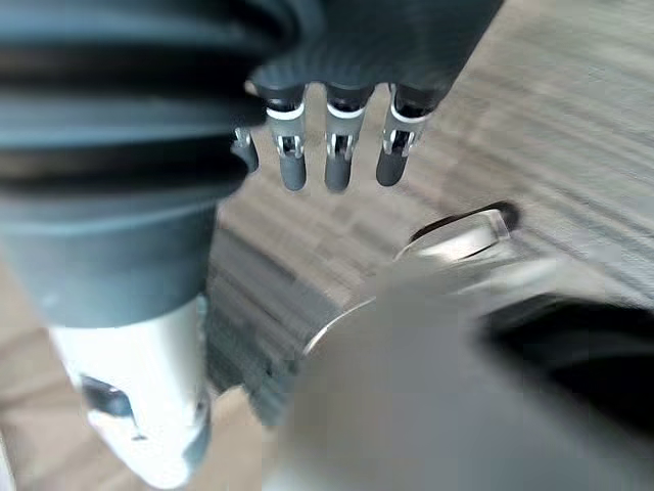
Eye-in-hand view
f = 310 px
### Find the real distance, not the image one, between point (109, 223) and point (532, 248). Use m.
0.654

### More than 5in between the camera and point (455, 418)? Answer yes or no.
No.

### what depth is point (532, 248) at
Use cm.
55.3

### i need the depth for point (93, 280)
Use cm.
6.0

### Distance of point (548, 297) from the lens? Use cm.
13.0

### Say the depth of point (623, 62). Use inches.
19.1

